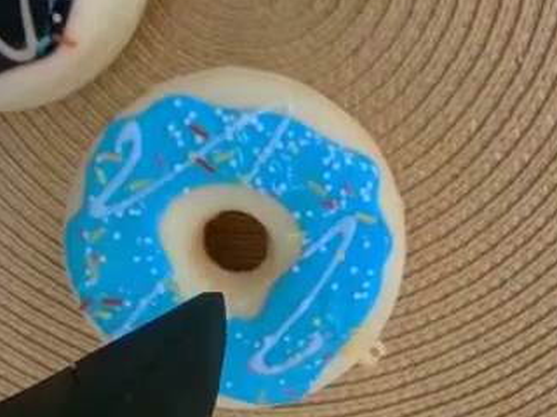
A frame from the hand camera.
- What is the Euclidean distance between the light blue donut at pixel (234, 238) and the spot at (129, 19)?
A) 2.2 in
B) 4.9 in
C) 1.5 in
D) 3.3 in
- A
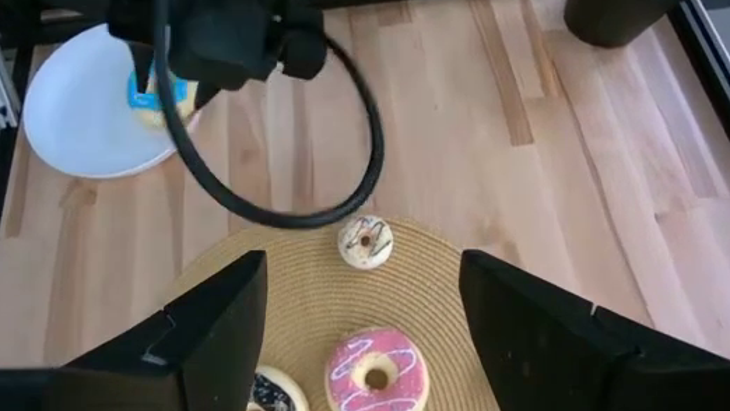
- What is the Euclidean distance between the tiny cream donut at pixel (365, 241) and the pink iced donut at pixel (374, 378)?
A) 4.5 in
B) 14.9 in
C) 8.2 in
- A
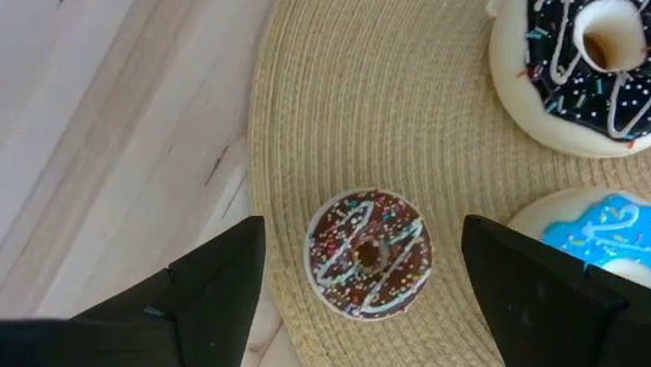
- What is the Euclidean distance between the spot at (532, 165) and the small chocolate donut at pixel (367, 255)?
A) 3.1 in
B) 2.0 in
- A
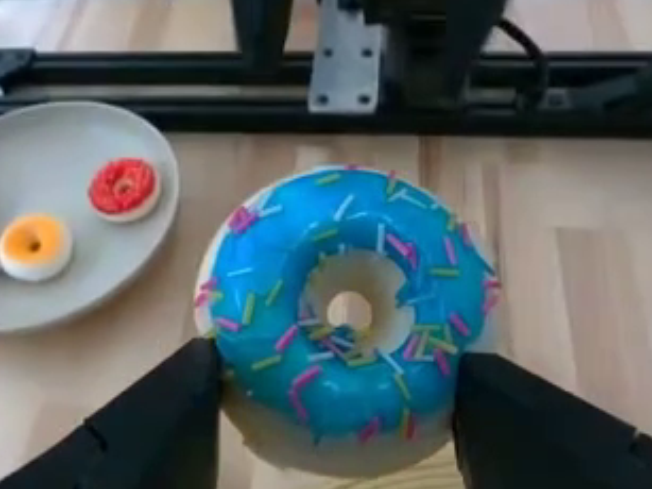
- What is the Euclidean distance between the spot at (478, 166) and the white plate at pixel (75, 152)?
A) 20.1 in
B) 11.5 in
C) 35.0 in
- B
